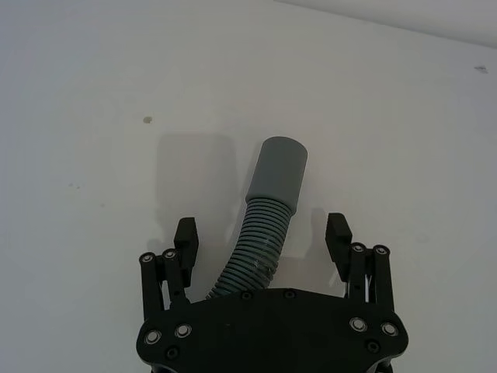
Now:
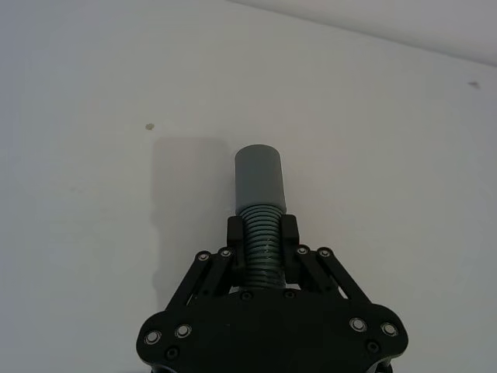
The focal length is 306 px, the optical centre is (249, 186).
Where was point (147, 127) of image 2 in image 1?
[145, 120]
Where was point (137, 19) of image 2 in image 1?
[132, 12]
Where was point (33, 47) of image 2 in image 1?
[27, 44]
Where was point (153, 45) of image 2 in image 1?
[150, 39]
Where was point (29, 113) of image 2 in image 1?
[25, 112]
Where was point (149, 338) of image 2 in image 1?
on the gripper
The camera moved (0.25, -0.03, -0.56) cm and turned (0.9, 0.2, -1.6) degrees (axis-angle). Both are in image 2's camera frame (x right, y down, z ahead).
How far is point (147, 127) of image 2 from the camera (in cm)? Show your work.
Same point in image 1: (145, 120)
Lens distortion: small
With the camera's turn undone = (145, 120) rotated by (-0.9, -0.2, 1.6) degrees = (146, 122)
Shift in y = 122 - 127 = -5 px, too small to triangulate
Estimated depth ≈ 22.1 cm
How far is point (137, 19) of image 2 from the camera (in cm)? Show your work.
Same point in image 1: (132, 12)
Lens distortion: small
With the camera's turn undone = (132, 12) rotated by (-0.9, -0.2, 1.6) degrees = (137, 15)
Shift in y = 15 - 19 = -4 px, too small to triangulate
Estimated depth ≈ 26.6 cm
